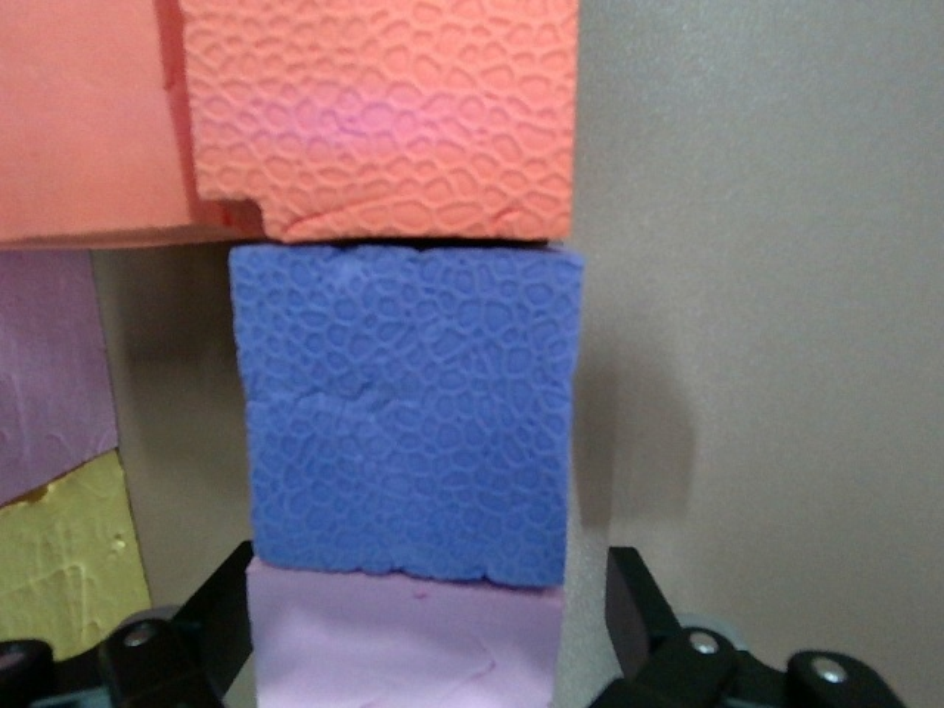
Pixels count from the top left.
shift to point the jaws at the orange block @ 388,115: Left 2 mm and up 105 mm.
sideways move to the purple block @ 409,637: Left 2 mm.
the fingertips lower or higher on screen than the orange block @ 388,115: Lower.
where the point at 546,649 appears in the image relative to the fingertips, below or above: Below.
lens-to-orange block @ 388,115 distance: 83 mm.
